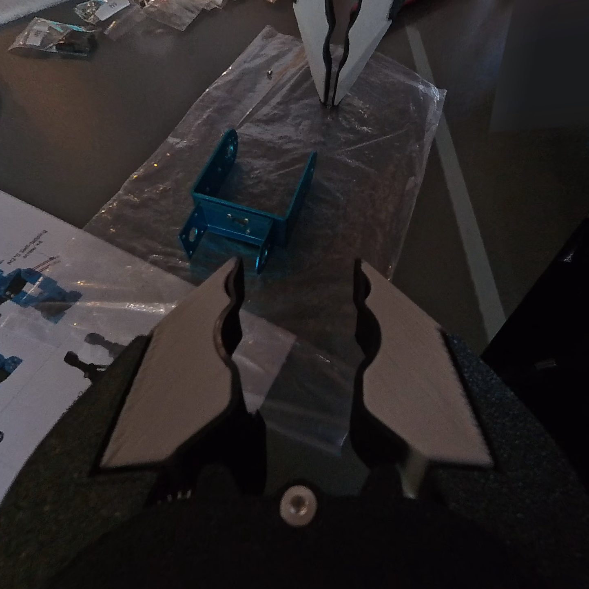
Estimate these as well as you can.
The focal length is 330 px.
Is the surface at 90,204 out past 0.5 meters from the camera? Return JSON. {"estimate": false}
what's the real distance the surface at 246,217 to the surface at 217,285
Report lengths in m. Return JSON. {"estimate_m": 0.071}
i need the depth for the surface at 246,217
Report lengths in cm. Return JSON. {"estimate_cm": 17.4}
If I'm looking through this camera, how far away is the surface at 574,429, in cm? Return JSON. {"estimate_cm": 16.1}
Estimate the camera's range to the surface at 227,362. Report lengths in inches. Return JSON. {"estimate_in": 3.3}
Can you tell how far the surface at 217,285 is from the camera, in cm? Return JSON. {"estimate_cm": 11.4}
